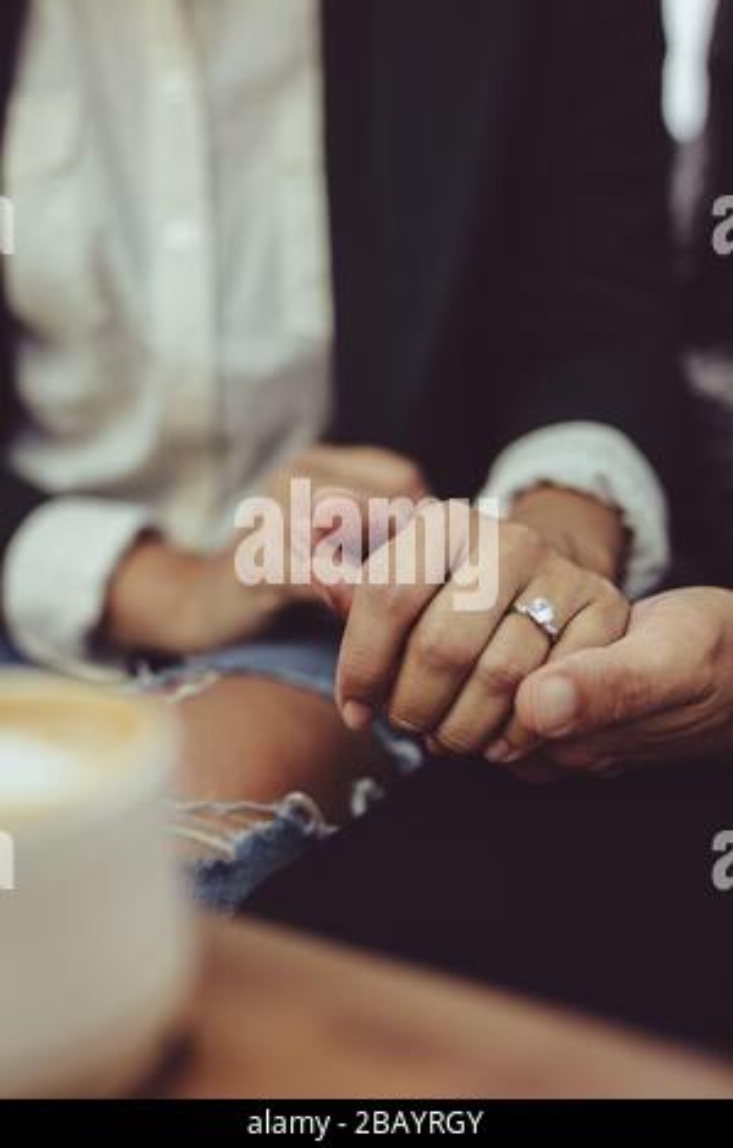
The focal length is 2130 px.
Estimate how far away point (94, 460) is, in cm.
97.0
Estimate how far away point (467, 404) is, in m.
0.948
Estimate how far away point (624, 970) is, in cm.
66.4
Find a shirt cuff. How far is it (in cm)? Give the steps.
Position in the image: (599, 479)
Edge pixels: (521, 438), (668, 538)
Size in the image = sqrt((668 - 521)**2 + (538 - 438)**2) = 178 px
Real size ~ 7.0 cm
Depth = focal length * real size / size in the image = 2130 * 7.0 / 178 = 83.8 cm
